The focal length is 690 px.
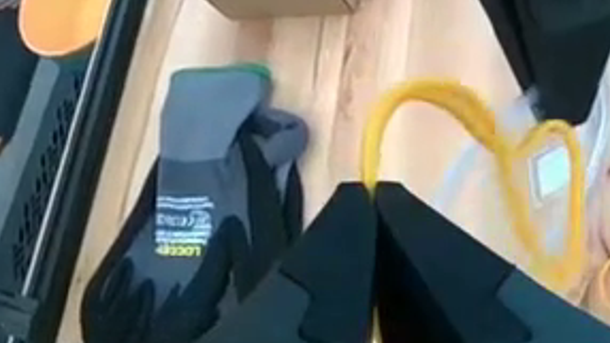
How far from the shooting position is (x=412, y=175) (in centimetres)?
39.7

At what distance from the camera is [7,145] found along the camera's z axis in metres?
1.86

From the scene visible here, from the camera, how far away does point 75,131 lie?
0.51m

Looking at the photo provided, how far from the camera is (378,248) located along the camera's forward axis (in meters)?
0.09

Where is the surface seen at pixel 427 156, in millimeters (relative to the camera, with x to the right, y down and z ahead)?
(70, -9, 397)

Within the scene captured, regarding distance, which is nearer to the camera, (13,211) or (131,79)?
(131,79)

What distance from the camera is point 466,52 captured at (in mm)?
406

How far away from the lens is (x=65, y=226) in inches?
19.05

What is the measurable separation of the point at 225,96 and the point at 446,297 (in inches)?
15.25

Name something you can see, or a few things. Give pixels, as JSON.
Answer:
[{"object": "yellow rubber band", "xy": [476, 116]}]

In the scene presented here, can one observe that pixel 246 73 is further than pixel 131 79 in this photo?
No

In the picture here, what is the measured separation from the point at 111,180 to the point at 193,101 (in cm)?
9.5

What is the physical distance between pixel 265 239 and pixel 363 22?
6.09 inches

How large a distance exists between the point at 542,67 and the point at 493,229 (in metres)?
0.18

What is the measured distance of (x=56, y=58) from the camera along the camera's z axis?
649mm

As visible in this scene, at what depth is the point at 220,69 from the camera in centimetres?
45.8

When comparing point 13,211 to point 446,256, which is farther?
point 13,211

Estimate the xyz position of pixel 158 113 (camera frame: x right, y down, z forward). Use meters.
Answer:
(-0.106, -0.043, 0.503)
